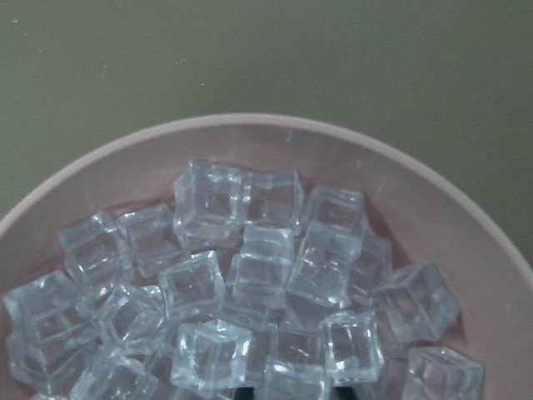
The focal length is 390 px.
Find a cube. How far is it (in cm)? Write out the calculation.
Pixel: (146, 227)
Opposite edges: (140, 210), (167, 267)
Size in the image = √((167 − 140)² + (267 − 210)²) = 63 px
Real size ≈ 2.5 cm
Distance = focal length × real size ÷ size in the image = 390 × 2.5 ÷ 63 = 15.5 cm
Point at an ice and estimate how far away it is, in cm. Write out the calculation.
Pixel: (420, 307)
Opposite edges: (390, 322), (445, 286)
Size in the image = √((445 − 390)² + (322 − 286)²) = 66 px
Real size ≈ 2.6 cm
Distance = focal length × real size ÷ size in the image = 390 × 2.6 ÷ 66 = 15.4 cm
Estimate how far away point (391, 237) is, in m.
0.162
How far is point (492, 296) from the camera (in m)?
0.134
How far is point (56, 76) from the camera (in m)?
0.229
